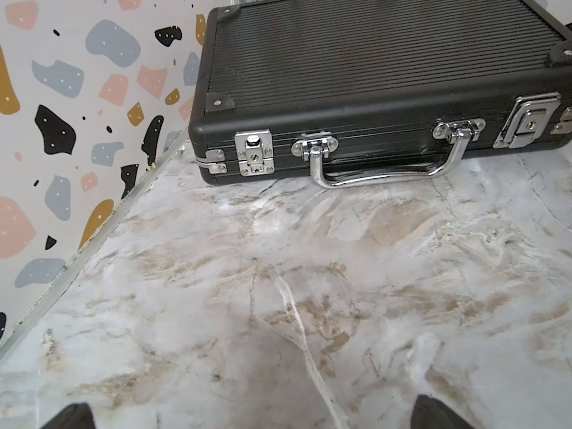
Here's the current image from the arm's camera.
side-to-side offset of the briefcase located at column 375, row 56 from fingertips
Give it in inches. Should be 3.9 inches to the right.
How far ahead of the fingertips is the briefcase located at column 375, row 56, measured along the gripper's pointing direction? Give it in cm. It's 23.4 centimeters.
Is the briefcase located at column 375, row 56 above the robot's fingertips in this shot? Yes.
